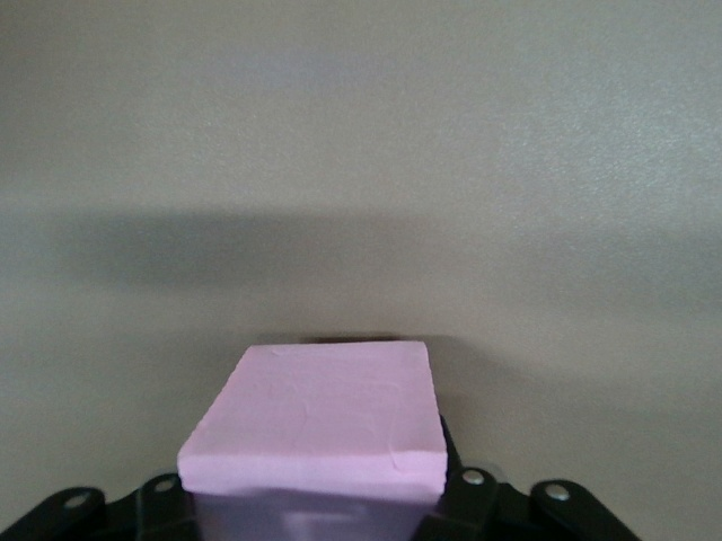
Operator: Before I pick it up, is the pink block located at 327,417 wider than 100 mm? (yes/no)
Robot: no
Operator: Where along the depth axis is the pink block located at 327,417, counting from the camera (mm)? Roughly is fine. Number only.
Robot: 114
